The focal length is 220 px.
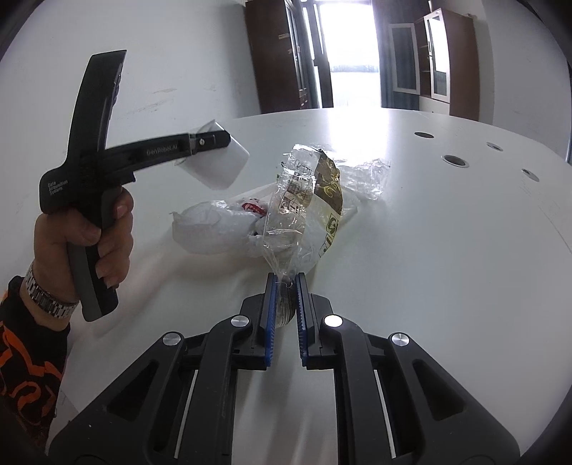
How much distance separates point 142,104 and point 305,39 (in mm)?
2562

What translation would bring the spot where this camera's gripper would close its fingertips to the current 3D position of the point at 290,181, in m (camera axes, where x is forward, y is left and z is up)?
(0.020, -0.003, 0.067)

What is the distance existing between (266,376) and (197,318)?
7.9cm

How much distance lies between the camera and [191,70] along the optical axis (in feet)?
3.349

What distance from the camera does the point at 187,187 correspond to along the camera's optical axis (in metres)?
0.385

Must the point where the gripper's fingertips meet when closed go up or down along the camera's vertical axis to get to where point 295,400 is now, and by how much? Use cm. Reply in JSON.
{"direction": "down", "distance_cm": 7.5}

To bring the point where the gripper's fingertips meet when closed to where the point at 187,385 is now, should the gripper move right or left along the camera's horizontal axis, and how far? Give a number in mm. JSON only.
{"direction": "left", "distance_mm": 37}

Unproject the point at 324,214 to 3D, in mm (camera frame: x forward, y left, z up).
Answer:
(148, -27, 8)

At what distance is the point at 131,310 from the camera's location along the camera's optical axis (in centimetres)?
17.4

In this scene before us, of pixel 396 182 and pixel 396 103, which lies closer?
pixel 396 182

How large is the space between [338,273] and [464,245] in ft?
0.499

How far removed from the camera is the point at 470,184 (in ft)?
0.885

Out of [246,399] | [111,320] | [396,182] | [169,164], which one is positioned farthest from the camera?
[169,164]

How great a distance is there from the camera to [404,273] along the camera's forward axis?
6.82 inches

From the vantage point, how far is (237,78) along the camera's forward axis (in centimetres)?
160.2

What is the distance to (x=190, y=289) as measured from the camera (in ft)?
0.632

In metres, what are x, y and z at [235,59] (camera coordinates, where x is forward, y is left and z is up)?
(1.518, 0.438, 1.486)

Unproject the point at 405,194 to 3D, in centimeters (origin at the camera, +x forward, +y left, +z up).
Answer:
(26.9, -16.6, 4.3)

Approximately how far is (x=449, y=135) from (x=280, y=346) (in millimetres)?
712

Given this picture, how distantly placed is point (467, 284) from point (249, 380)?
0.659 feet

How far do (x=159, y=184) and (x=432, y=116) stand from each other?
1.044 m

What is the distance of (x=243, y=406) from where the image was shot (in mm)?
106

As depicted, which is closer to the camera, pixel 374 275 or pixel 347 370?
pixel 347 370

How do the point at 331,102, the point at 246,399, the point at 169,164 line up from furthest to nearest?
the point at 331,102 > the point at 169,164 > the point at 246,399

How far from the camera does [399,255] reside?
0.190m

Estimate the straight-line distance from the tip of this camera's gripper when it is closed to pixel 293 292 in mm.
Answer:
9

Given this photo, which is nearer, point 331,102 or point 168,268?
point 168,268
